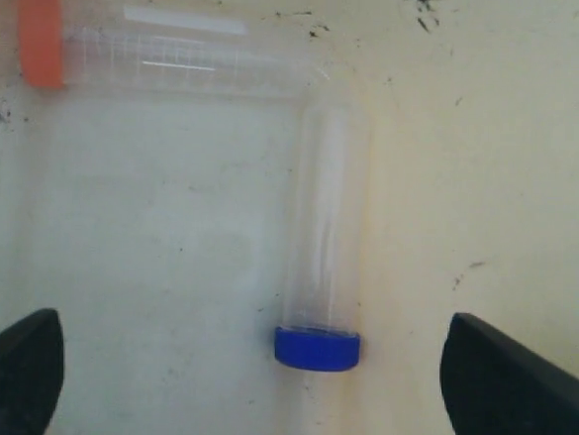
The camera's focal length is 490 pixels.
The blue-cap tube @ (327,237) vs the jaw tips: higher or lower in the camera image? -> higher
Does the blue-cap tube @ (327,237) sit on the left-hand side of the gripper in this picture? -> no
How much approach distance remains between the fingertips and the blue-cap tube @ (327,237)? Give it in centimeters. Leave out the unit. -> 9.3
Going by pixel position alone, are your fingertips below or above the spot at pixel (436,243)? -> below
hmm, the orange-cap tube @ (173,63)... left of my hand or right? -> left
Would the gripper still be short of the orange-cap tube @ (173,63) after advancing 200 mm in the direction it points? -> no
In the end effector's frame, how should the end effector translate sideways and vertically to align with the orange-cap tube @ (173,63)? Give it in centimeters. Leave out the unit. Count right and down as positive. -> -3.2, -6.1
